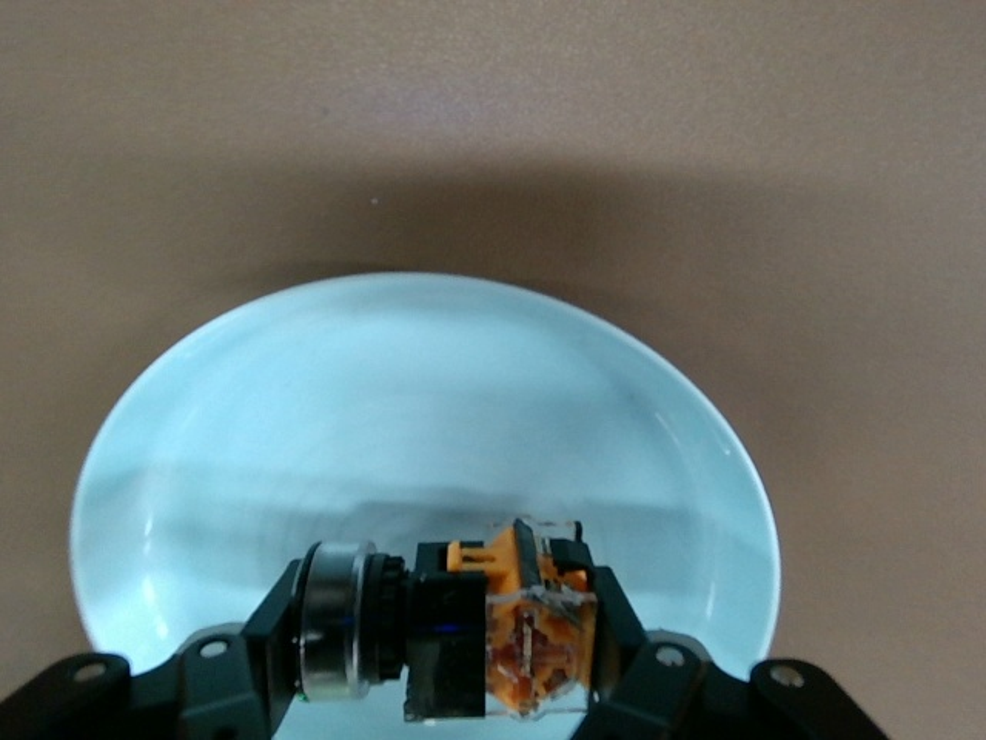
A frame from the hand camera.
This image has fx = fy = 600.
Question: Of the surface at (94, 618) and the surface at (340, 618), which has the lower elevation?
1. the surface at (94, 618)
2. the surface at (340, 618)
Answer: 1

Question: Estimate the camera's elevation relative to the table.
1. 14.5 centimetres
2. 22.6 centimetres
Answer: 1

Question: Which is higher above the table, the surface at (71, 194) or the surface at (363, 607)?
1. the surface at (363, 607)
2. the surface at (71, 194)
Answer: 1

